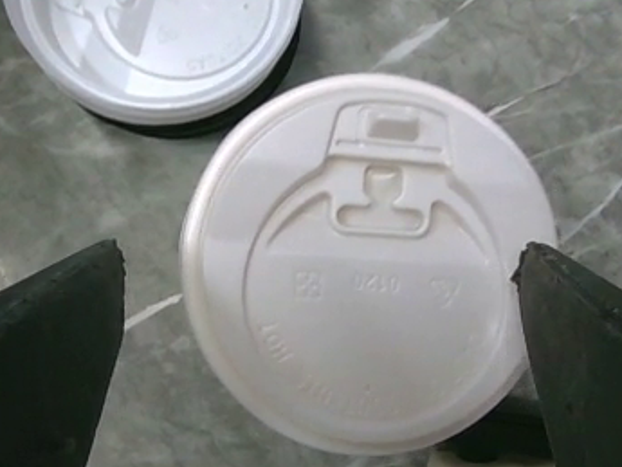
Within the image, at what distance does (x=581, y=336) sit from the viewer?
0.364 feet

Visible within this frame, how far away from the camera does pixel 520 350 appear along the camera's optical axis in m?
0.162

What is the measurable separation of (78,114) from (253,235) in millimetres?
145

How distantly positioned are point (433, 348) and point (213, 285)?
0.166 ft

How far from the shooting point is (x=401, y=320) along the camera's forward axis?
0.160 meters

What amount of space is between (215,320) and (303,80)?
0.141 m

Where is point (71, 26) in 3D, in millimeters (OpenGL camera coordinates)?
(-75, 65, -222)

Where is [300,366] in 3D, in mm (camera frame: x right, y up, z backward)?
(-2, -29, -159)

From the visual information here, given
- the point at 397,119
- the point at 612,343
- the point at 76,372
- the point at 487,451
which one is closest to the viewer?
the point at 612,343

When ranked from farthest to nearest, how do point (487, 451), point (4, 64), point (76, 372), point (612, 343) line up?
point (4, 64) > point (487, 451) > point (76, 372) > point (612, 343)

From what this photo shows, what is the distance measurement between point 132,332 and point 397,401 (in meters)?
0.144

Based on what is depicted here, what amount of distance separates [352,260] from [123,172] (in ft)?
0.469

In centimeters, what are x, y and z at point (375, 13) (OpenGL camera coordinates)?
(2.6, 8.8, -27.6)

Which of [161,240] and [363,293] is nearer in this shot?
[363,293]

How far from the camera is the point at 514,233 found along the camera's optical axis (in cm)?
16.0

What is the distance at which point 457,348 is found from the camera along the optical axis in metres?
0.160

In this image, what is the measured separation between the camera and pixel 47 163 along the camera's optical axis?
272 mm

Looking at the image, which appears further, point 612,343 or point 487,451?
point 487,451

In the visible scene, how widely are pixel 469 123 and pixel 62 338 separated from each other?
0.096 meters

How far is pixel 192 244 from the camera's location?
0.522 ft

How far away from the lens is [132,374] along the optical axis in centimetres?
27.5

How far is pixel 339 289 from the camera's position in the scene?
0.160 metres

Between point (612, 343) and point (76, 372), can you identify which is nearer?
point (612, 343)
